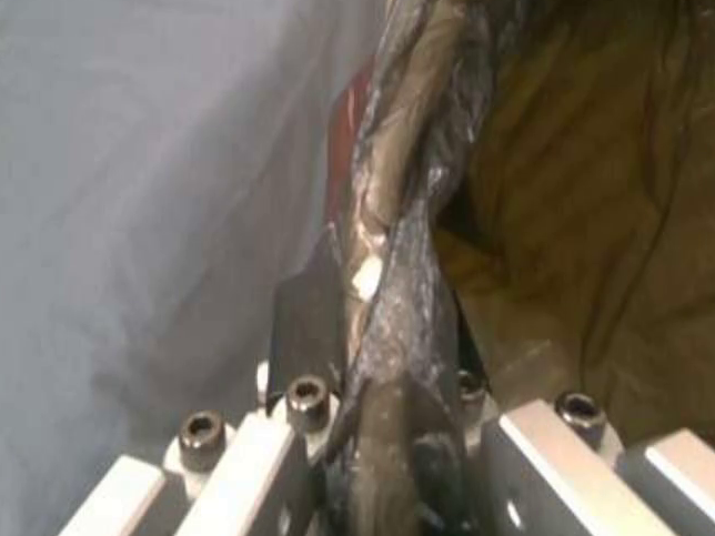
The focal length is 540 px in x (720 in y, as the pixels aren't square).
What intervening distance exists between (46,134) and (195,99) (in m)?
0.114

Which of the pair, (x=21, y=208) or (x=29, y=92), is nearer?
(x=21, y=208)

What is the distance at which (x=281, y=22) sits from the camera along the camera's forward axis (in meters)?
0.444

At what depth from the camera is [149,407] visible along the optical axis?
293 mm

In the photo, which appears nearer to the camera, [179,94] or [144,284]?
[144,284]

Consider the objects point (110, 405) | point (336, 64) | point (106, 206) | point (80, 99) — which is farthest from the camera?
point (336, 64)

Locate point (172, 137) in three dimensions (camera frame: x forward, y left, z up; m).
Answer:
(0.359, 0.126, 0.067)

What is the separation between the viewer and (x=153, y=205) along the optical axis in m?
0.328

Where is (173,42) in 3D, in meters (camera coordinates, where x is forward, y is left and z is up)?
(0.425, 0.149, 0.137)

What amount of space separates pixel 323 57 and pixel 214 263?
0.721ft

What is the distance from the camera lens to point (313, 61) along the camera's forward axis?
1.563ft

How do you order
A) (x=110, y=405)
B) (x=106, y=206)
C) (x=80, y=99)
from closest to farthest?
1. (x=110, y=405)
2. (x=106, y=206)
3. (x=80, y=99)

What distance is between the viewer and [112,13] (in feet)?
1.532

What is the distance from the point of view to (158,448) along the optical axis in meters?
0.296

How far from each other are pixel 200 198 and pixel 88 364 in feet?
0.356

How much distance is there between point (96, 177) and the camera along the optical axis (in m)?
0.345

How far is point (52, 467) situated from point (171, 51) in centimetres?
26.2

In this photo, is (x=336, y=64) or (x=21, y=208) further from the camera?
(x=336, y=64)

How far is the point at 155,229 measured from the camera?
32.2 cm

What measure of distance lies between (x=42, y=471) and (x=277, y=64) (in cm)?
27.8

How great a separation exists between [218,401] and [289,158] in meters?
0.163

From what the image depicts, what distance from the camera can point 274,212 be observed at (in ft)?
1.375

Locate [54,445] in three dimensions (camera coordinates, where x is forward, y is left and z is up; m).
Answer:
(0.254, 0.147, -0.065)
